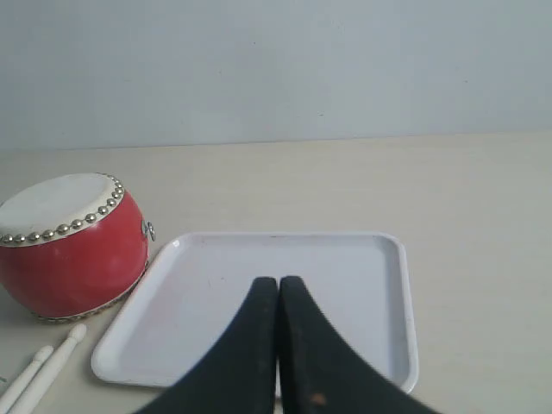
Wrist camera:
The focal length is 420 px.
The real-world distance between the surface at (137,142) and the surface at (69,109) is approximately 5 in.
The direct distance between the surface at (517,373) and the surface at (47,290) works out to 15 in.
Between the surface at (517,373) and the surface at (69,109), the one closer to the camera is the surface at (517,373).
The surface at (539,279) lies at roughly 15 in from the camera.
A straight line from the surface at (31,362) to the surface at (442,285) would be 14 in long.
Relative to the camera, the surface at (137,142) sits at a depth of 30 in.
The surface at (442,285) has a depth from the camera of 15 in.
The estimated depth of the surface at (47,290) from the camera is 15 in.
